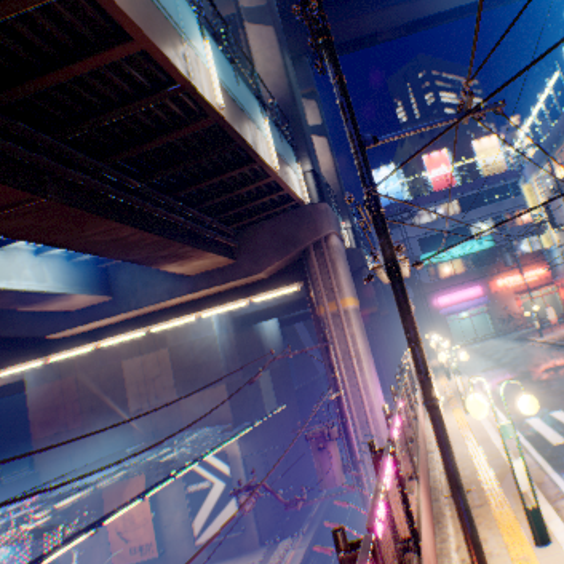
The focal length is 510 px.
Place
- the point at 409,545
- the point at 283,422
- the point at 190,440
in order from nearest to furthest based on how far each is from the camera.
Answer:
the point at 409,545 < the point at 190,440 < the point at 283,422

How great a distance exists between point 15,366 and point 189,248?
41.5 feet

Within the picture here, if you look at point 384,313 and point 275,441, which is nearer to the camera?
point 275,441

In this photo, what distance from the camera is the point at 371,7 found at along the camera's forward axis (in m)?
32.7

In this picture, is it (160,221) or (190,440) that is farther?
(190,440)

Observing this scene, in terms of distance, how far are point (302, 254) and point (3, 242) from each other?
34.3ft

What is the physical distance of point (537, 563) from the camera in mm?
6817

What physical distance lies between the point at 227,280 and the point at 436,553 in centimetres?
1533

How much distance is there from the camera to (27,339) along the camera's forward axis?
25.8 metres

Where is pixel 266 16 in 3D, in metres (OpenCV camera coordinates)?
(-0.74, -12.59, 23.21)

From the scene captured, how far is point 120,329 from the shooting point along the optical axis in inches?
974

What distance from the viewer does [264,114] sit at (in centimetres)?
1752

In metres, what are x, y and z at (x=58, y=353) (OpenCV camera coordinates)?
(-9.69, 2.94, 25.62)

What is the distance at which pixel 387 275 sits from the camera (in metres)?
7.08

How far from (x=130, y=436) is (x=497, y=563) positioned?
29451 millimetres

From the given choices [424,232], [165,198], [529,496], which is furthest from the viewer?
[424,232]

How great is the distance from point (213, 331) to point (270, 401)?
943 centimetres

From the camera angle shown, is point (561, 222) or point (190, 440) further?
point (190, 440)

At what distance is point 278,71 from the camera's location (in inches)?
899

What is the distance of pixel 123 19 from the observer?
8380mm

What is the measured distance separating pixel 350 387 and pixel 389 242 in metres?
14.8

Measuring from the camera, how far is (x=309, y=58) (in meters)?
38.8

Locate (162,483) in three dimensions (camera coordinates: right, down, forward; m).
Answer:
(-3.91, 6.79, 19.88)
